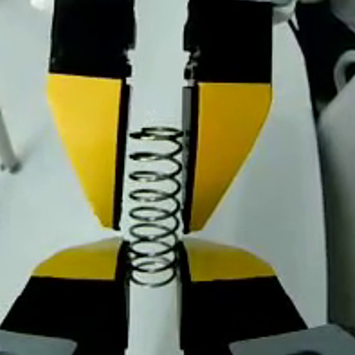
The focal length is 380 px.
- is the bare pin seen at (2, 138) closer than 40 centimeters to the camera
- Yes.
- The surface at (281, 15) nearer to the lens than the surface at (172, 26)?
- Yes.
- how far away is the surface at (130, 44) from the bare pin seen at (2, 138)
- 18.9 centimeters.
- Estimate the distance between the camera and the surface at (163, 13).
- 47.6 centimeters.
- I'm wondering how far the surface at (263, 156) is from the surface at (40, 165).
- 17.8 centimeters.
- Checking: how far is the surface at (263, 156) from my camera right now?
- 30.6 centimeters.
- What's the distance from my viewpoint to the surface at (40, 165)?
- 28.7 centimeters.
- i need the depth for the surface at (130, 44)
- 9.9 centimeters.
